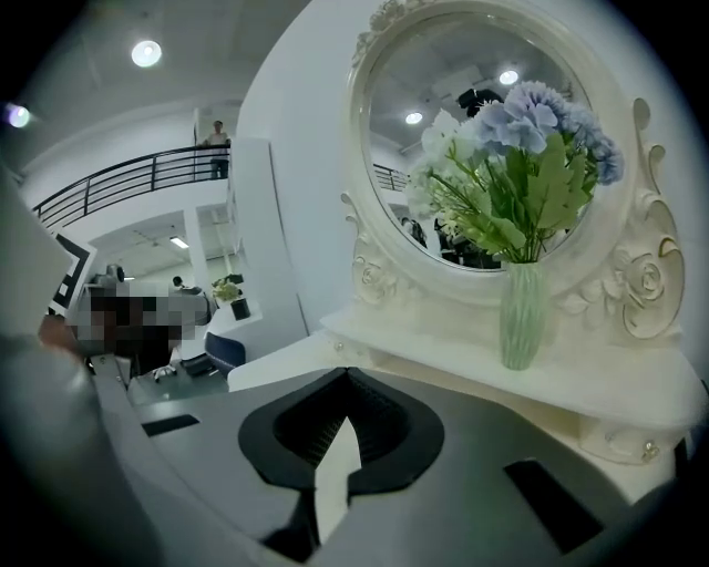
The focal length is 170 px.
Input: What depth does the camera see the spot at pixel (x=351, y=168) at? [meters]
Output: Approx. 0.36 metres.
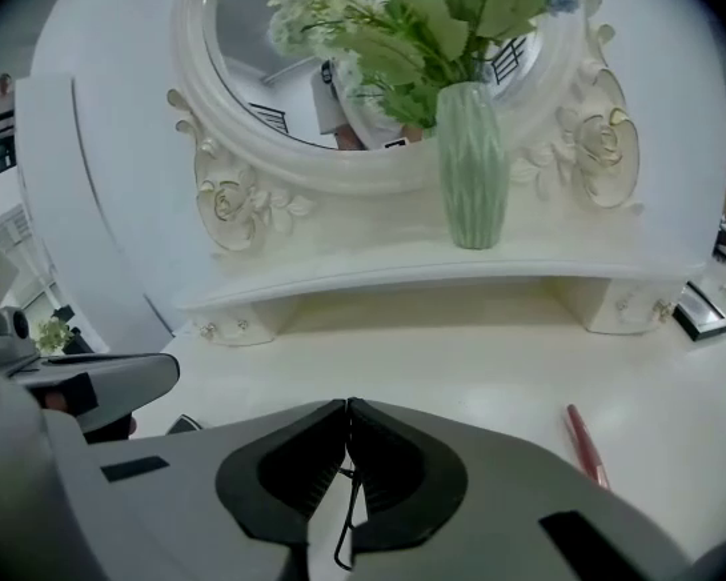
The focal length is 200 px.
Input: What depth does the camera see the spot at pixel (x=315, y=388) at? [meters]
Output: Approx. 0.18 metres.
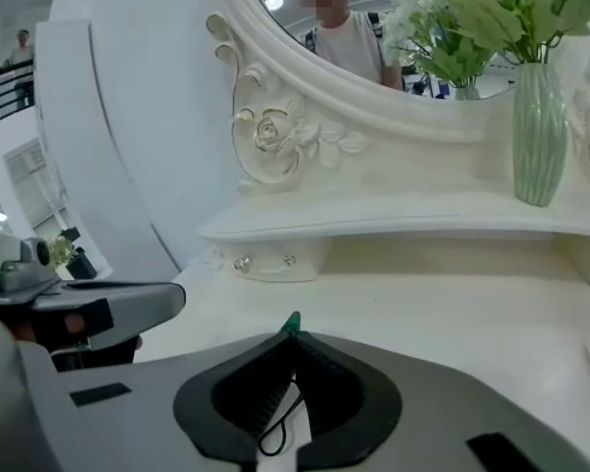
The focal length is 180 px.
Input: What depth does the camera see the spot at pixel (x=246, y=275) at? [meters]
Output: Approx. 0.27 metres.
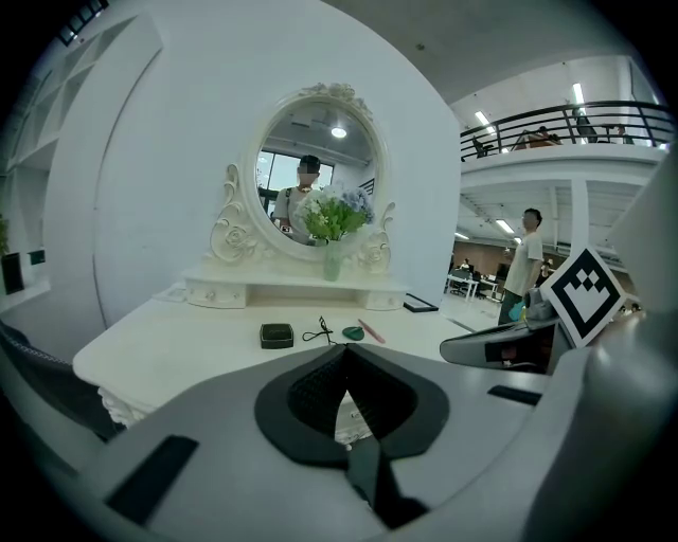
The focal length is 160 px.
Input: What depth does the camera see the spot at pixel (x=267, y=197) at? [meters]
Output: Approx. 0.48 metres.
